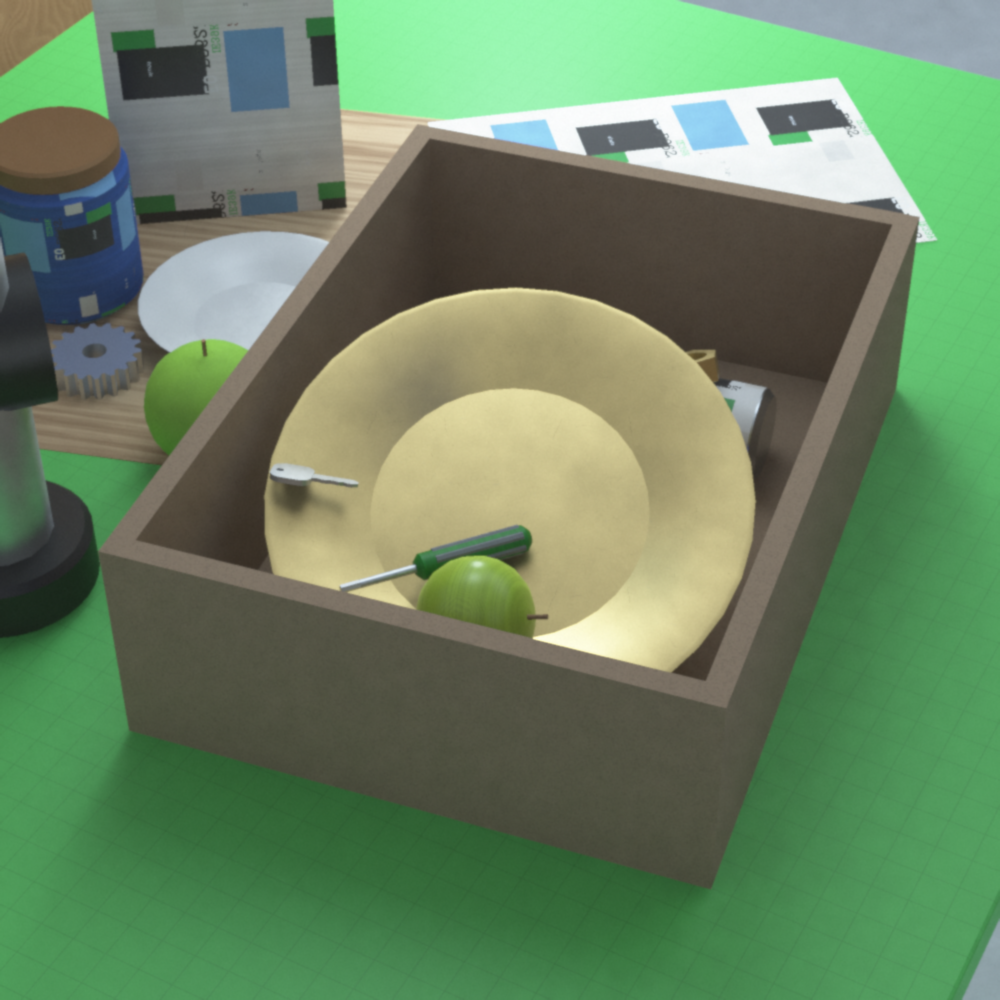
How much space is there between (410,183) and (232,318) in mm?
154

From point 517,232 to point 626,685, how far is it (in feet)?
1.424

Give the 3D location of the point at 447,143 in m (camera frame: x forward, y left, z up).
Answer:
(1.286, 0.031, 0.208)

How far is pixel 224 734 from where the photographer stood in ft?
3.508

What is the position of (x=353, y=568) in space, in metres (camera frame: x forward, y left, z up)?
(1.099, 0.073, -0.034)

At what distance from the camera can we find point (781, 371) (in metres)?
1.305

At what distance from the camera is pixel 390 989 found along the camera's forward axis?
3.197 ft

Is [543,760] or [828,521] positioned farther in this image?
[828,521]

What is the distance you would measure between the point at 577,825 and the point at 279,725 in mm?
151

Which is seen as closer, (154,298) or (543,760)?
(543,760)

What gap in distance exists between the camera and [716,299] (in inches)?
50.74

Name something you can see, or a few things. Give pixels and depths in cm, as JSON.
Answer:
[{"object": "jar", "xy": [70, 211], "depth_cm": 129.6}, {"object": "screwdriver", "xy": [443, 554], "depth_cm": 108.0}]

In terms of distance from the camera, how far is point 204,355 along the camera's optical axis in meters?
1.213

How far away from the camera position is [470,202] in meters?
1.307

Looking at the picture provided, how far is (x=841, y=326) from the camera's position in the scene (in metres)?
1.270

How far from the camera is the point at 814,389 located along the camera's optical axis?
4.245 ft

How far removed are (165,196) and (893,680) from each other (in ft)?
1.947

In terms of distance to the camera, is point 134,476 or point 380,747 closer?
point 380,747
